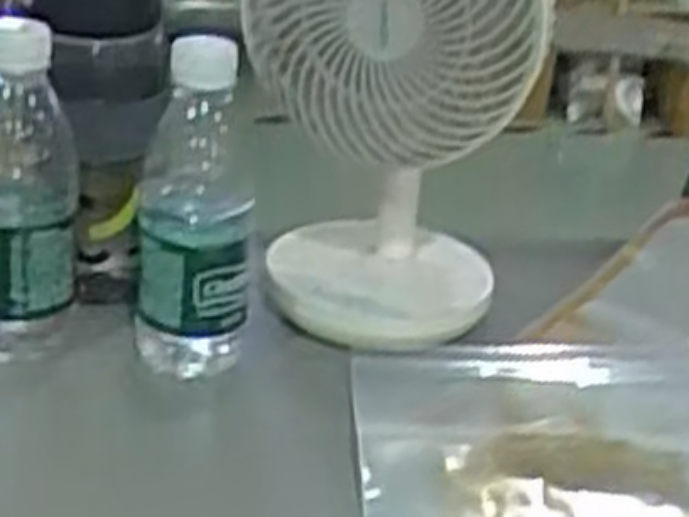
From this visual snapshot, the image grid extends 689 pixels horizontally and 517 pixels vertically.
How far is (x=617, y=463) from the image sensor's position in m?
0.629

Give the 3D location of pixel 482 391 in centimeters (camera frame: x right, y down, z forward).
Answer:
(7.1, 6.8, 68.6)

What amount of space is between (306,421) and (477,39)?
21.2 cm

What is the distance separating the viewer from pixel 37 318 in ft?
2.336

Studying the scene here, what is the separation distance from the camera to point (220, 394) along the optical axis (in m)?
0.691

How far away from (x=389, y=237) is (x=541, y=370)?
0.512 ft

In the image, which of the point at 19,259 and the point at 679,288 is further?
the point at 679,288

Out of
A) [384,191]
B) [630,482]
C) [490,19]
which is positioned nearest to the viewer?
[630,482]

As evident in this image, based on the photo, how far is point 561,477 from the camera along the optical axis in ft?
2.049

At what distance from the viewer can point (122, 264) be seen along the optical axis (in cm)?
77.5

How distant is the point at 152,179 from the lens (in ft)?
2.381

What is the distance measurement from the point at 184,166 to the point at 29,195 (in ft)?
0.267

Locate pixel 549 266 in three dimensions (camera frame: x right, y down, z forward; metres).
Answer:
(0.132, 0.005, 0.868)

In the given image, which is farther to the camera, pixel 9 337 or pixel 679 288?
pixel 679 288

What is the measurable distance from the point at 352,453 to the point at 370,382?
0.064 meters

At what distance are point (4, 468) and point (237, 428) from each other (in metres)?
0.114

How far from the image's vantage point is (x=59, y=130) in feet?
2.427

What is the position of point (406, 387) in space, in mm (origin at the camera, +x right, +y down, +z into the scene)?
(32, 67, 697)

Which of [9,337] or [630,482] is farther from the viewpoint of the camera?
[9,337]

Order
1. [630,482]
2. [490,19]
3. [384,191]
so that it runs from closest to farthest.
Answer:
[630,482] < [490,19] < [384,191]

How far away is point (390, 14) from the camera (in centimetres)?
69.7

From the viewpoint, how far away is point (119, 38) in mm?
735

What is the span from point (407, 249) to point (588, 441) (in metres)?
0.213
